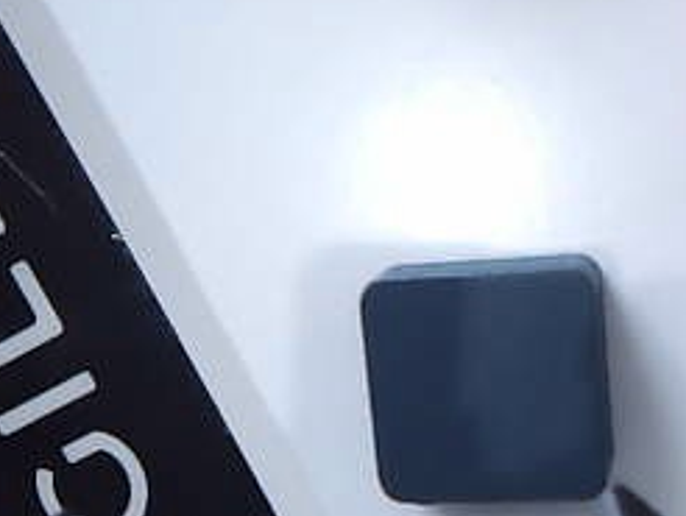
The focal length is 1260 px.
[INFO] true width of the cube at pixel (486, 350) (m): 0.032
